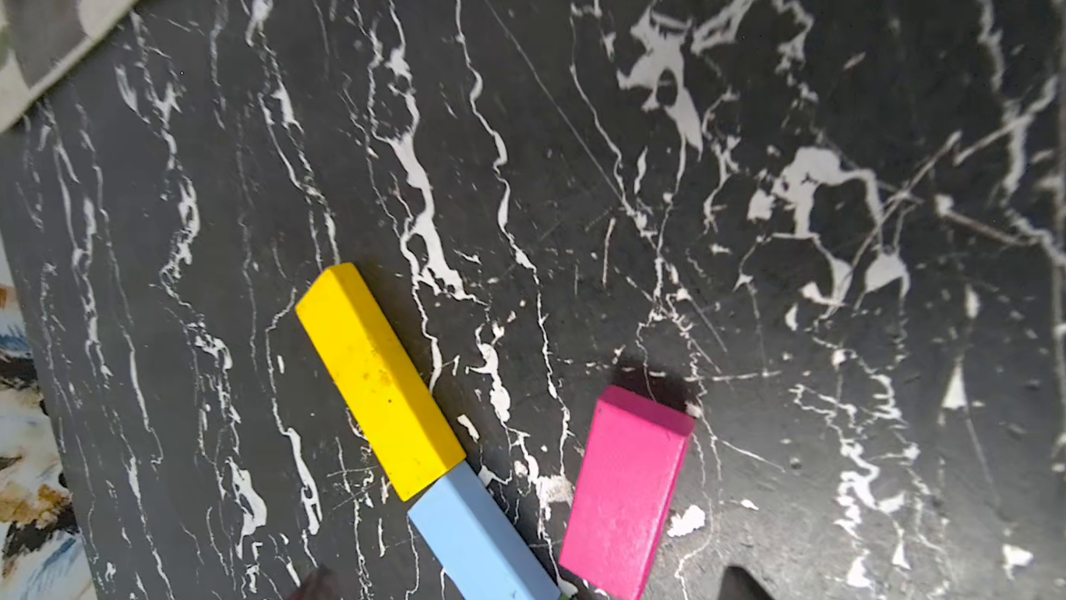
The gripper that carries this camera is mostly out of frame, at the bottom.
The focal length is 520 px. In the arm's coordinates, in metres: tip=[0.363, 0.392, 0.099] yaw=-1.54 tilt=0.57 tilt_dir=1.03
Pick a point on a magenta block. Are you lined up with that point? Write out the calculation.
Magenta block: at (639, 432)
Spot straight below the gripper: (643, 444)
Error right in the image ~ -0.001 m
Error up in the image ~ 0.004 m
Image right, in the arm's axes = (cos(yaw), sin(yaw)) = (cos(-1.54), sin(-1.54)) = (0.031, -1.000)
Image up, in the arm's axes = (-sin(yaw), cos(yaw)) = (1.000, 0.031)
Move = error right * image right + error up * image up = -0.001 * (0.031, -1.000) + 0.004 * (1.000, 0.031) = (0.004, 0.001) m
Goal = tip + move = (0.363, 0.392) + (0.004, 0.001) = (0.367, 0.393) m
Length of the move = sqrt(0.004**2 + 0.001**2) = 0.004 m
Lined up (within 0.02 m)? 0.004 < 0.02, so yes
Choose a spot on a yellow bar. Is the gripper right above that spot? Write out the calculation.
Yellow bar: at (368, 363)
Spot straight below the gripper: (643, 444)
Error right in the image ~ -0.109 m
Error up in the image ~ 0.007 m
Image right, in the arm's axes = (cos(yaw), sin(yaw)) = (cos(-1.54), sin(-1.54)) = (0.031, -1.000)
Image up, in the arm's axes = (-sin(yaw), cos(yaw)) = (1.000, 0.031)
Move = error right * image right + error up * image up = -0.109 * (0.031, -1.000) + 0.007 * (1.000, 0.031) = (0.004, 0.109) m
Goal = tip + move = (0.363, 0.392) + (0.004, 0.109) = (0.367, 0.501) m
Length of the move = sqrt(0.004**2 + 0.109**2) = 0.109 m
Lined up (within 0.02 m)? 0.109 >= 0.02, so no
